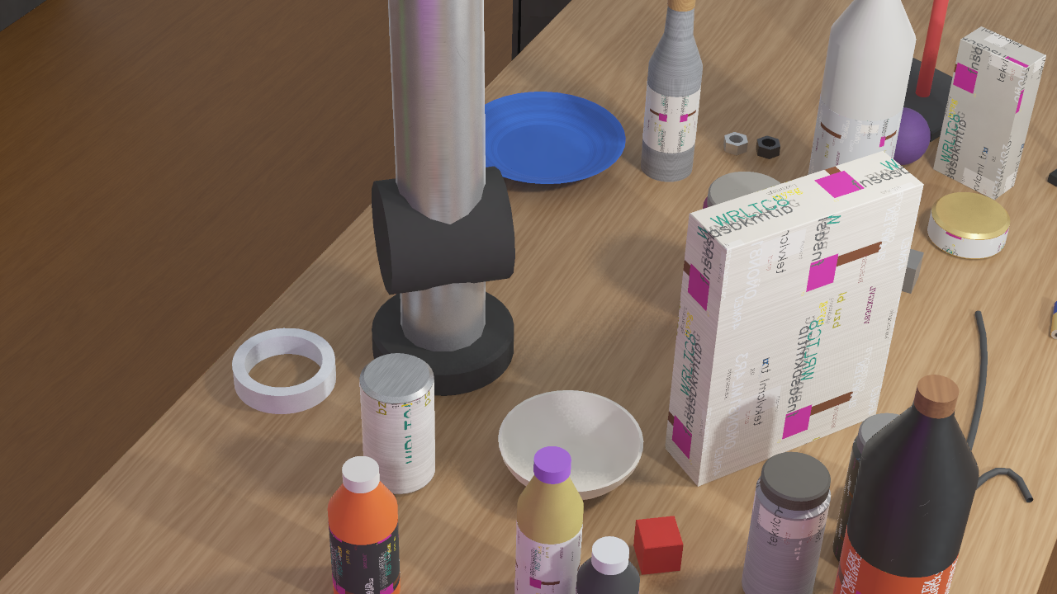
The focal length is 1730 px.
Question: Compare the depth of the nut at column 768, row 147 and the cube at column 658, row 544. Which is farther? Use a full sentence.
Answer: Seen from the camera, of the nut at column 768, row 147 and the cube at column 658, row 544 the further one is the nut.

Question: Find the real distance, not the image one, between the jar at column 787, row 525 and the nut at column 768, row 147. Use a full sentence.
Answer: The Euclidean distance from the jar at column 787, row 525 to the nut at column 768, row 147 measures 0.70 meters.

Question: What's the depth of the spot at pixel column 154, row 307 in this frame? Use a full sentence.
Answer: The spot at pixel column 154, row 307 is at a depth of 2.85 meters.

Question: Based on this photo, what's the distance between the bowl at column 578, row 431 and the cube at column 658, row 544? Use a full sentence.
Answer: Measured point to point, the bowl at column 578, row 431 and the cube at column 658, row 544 are 0.18 meters apart.

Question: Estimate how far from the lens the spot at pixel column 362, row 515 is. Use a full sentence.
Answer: The z-distance from the camera to the spot at pixel column 362, row 515 is 1.42 meters.

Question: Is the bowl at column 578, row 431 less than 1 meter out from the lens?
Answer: no

